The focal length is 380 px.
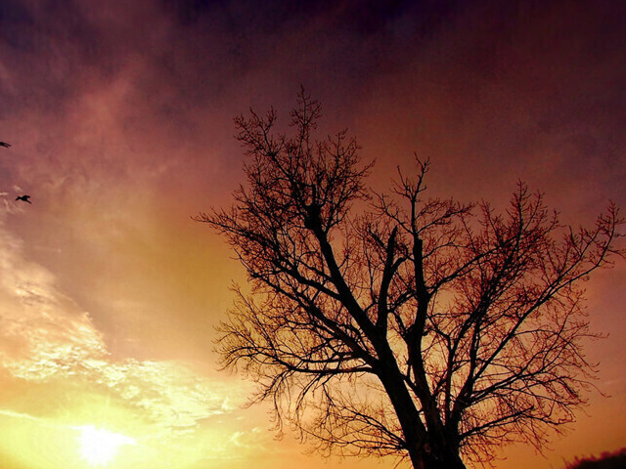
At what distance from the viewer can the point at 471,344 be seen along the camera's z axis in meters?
9.54

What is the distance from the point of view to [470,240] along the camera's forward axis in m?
10.6

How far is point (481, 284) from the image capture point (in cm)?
1011

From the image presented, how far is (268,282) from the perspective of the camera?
943 centimetres

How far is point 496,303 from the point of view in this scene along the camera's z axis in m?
9.86

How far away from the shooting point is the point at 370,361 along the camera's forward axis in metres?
8.67

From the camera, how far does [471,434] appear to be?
8.69 m

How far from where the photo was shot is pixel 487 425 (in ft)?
28.9

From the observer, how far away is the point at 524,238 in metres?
10.3
